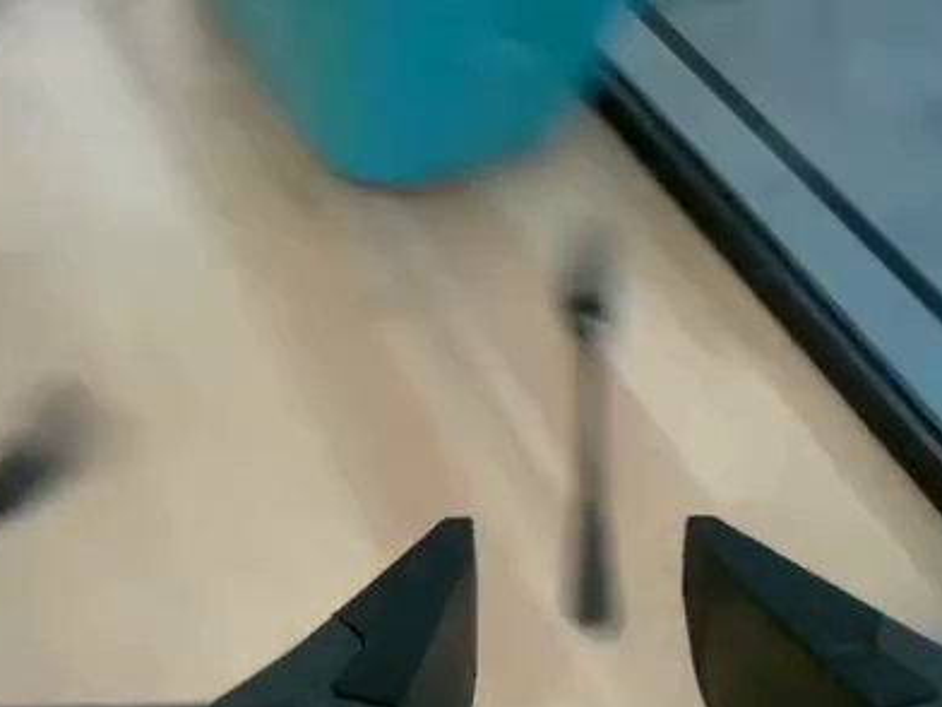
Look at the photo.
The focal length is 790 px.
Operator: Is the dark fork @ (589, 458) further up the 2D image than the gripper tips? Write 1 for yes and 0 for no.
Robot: 1
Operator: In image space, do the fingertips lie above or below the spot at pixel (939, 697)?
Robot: above
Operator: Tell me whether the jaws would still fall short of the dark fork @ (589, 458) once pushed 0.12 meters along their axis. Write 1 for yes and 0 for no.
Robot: 1
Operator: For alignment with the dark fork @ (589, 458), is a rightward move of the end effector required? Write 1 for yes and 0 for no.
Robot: 1
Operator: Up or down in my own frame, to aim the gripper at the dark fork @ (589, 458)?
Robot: down
